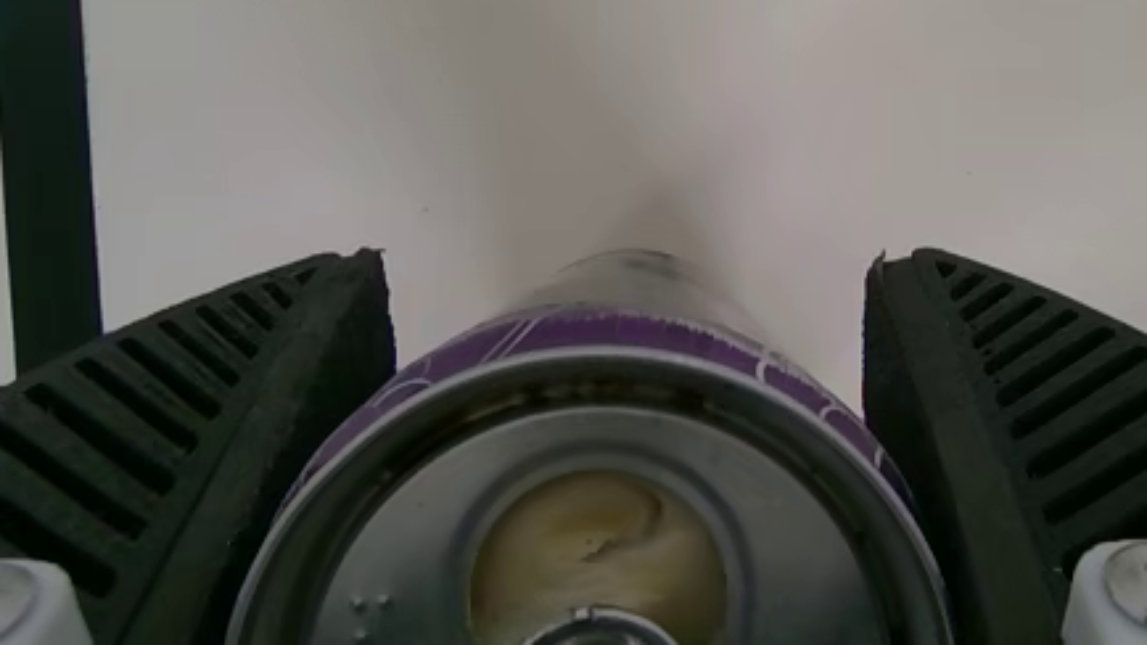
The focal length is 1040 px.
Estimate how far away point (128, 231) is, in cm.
22.8
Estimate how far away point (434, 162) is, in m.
0.236
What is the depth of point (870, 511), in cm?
8.1
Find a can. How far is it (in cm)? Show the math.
Position in the image: (601, 641)
Endpoints: (262, 549), (926, 549)
Span in the image = 926 - 262 = 664 px
Actual span ≈ 5.0 cm
Distance = focal length * actual span / span in the image = 1040 * 5.0 / 664 = 7.8 cm
